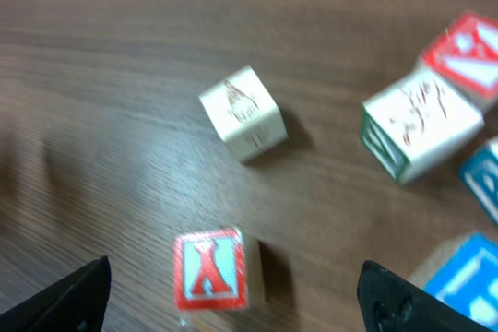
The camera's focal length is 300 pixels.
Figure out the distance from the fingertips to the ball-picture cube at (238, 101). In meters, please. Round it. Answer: 0.08
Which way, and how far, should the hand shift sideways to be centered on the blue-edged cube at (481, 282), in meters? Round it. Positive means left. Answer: -0.08
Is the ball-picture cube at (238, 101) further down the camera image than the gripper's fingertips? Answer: No
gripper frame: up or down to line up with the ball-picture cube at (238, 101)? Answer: up
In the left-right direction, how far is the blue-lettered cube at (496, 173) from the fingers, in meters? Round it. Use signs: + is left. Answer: -0.09
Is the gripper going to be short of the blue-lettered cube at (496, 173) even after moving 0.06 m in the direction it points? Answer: No
